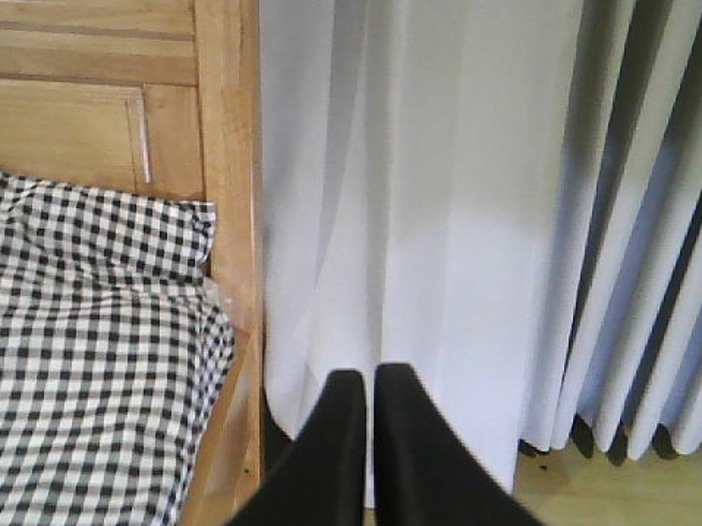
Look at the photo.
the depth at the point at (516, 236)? Approximately 1.001 m.
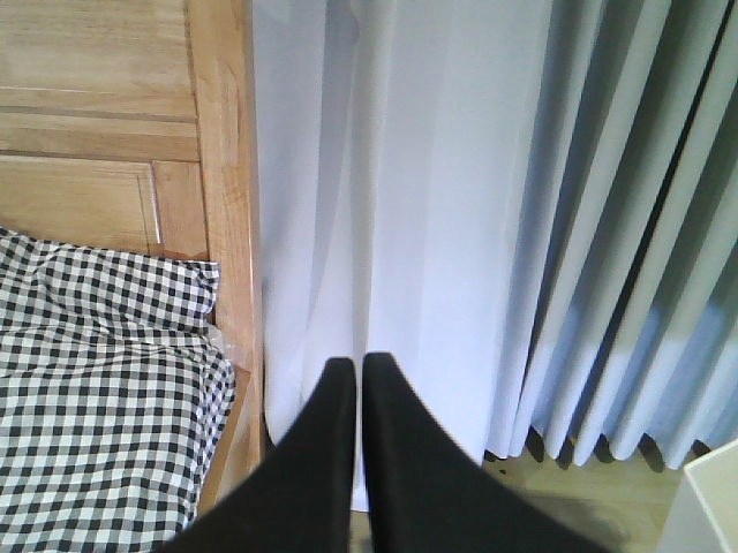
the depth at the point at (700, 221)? Approximately 1.011 m.
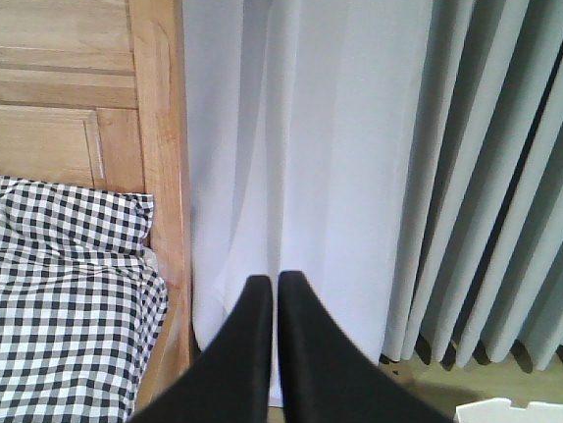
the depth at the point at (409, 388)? Approximately 1.256 m.
